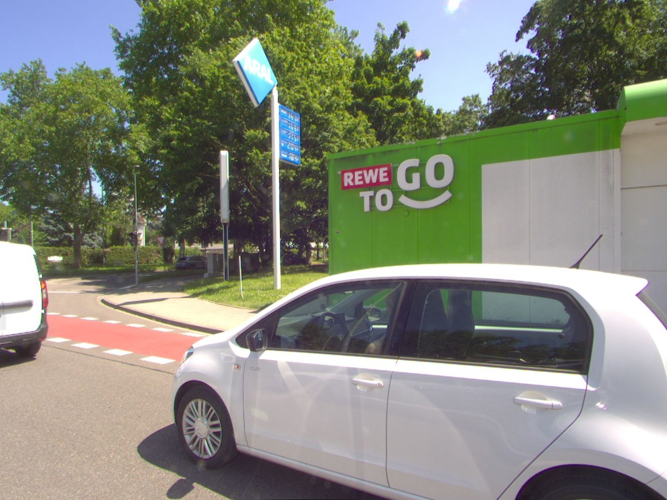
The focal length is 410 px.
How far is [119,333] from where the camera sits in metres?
8.16

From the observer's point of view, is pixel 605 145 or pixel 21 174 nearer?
pixel 605 145

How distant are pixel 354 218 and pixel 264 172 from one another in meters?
7.88

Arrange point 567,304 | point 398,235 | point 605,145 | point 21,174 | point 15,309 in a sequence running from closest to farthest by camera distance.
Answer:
point 567,304
point 15,309
point 605,145
point 398,235
point 21,174

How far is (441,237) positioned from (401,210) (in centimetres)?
109

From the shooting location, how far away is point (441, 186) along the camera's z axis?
8888mm

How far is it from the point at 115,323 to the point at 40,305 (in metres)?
3.74

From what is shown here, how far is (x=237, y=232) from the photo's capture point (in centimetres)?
2706

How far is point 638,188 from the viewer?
7605mm

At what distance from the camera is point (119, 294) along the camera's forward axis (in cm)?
1710

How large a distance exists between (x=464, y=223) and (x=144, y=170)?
141ft

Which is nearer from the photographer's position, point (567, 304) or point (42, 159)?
point (567, 304)

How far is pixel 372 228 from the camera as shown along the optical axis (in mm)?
9807

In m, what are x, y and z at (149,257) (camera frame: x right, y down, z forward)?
(-28.53, 1.09, 61.67)

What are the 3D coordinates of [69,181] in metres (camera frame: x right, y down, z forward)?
(-22.30, -5.60, 33.41)

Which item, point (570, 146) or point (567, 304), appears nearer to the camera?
point (567, 304)

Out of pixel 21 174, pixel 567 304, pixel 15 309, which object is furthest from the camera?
pixel 21 174

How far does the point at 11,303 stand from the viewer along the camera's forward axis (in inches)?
217

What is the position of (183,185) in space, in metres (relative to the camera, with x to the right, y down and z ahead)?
(-8.21, -3.39, 22.00)

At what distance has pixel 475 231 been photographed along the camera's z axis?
867cm

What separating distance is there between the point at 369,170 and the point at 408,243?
1.90 m

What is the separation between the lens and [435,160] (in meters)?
8.96

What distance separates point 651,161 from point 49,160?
4053 centimetres
